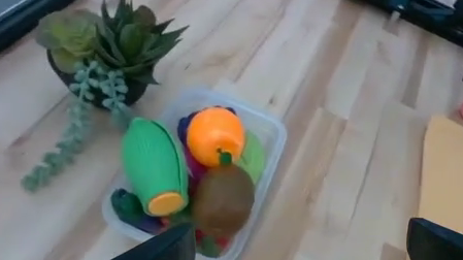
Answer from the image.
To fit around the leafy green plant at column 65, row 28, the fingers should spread 2.2in.
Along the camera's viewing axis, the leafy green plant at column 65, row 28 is 12.5in out.
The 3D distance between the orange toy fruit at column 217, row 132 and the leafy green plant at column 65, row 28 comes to 7.3in.
